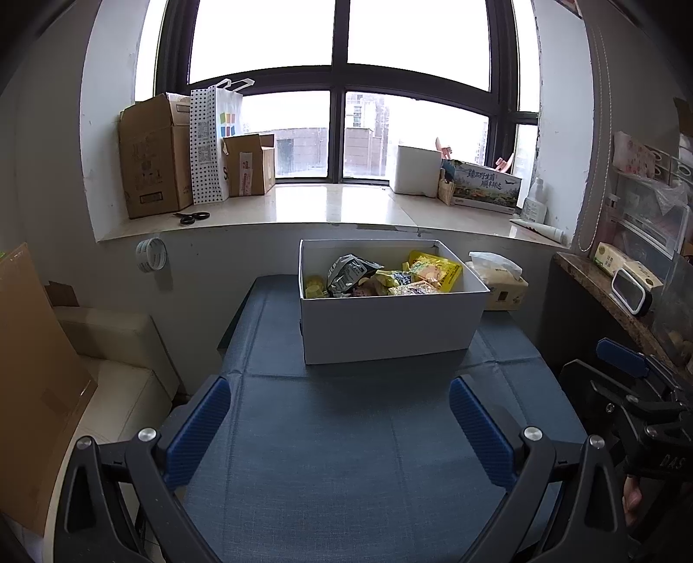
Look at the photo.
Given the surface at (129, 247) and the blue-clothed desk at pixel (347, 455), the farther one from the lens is the surface at (129, 247).
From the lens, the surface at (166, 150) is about 57.3cm away.
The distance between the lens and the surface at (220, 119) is 65.7cm.
